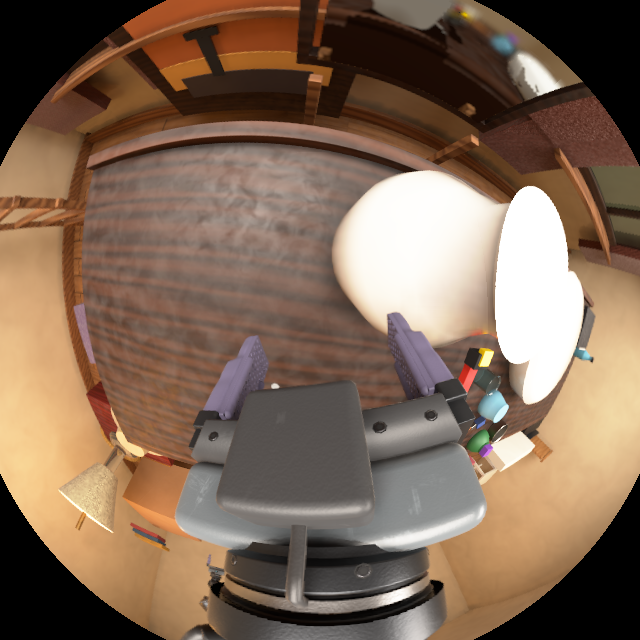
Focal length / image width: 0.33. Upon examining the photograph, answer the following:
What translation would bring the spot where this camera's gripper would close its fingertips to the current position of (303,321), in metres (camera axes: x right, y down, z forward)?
(-0.034, -0.012, 0.238)

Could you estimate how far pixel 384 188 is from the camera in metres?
0.180

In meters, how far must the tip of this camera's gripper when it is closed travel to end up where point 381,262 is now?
0.087

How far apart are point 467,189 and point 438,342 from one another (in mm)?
163

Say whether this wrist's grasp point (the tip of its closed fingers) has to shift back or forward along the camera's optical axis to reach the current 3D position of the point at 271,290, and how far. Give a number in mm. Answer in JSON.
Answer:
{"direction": "forward", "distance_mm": 214}

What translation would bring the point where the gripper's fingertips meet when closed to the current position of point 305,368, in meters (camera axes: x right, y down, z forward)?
(-0.033, 0.083, 0.269)

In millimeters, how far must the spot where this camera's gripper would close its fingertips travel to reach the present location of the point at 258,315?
254

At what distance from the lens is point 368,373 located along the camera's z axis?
0.448 metres

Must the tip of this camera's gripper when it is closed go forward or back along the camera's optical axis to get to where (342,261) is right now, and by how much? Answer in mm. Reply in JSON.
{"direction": "forward", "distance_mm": 82}

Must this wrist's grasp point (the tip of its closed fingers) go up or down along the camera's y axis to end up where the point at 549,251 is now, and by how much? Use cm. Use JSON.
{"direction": "up", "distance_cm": 6.5}

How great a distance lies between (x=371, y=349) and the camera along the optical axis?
43.0cm

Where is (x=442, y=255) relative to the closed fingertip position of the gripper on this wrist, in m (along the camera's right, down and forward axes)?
(0.087, -0.063, -0.023)

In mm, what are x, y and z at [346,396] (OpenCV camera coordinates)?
(6, 18, 49)

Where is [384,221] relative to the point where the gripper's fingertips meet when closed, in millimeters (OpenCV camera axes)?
(55, -103, 14)

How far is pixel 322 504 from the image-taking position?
0.027m

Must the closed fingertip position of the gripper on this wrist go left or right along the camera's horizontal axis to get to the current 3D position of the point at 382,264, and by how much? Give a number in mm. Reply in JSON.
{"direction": "right", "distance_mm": 52}

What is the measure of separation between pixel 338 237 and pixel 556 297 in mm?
261

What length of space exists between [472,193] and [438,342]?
156 millimetres

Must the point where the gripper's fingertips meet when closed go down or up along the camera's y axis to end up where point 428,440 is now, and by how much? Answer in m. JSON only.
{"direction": "down", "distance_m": 0.021}

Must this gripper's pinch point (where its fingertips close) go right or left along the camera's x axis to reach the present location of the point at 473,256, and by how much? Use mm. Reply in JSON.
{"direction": "right", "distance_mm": 97}
